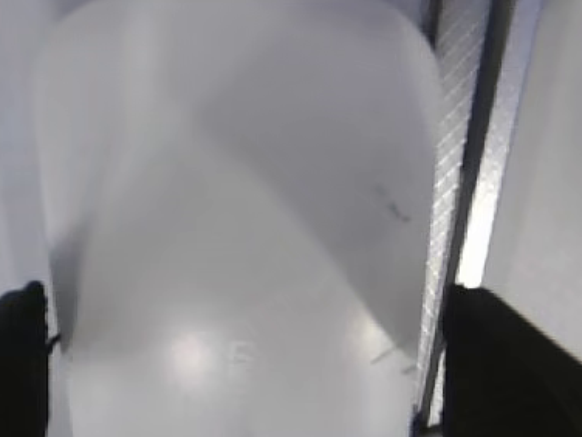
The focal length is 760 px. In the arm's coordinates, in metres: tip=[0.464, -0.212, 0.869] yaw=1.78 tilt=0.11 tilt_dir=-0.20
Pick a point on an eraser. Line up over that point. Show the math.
Eraser: pixel (237, 270)
Spot straight below the gripper: (243, 313)
Gap right in the picture ≈ -0.001 m
Gap up in the picture ≈ 0.007 m
Picture right, in the arm's axes = (cos(yaw), sin(yaw)) = (cos(1.78), sin(1.78)) = (-0.208, 0.978)
Picture up, in the arm's axes = (-sin(yaw), cos(yaw)) = (-0.978, -0.208)
Move = gap right * picture right + gap up * picture up = -0.001 * (-0.208, 0.978) + 0.007 * (-0.978, -0.208) = (-0.007, -0.002) m
Goal = tip + move = (0.464, -0.212) + (-0.007, -0.002) = (0.457, -0.214) m
Distance to move = sqrt((-0.007)^2 + (-0.002)^2) = 0.007 m
Lined up before moving (within 0.02 m)? 0.007 < 0.02, so yes
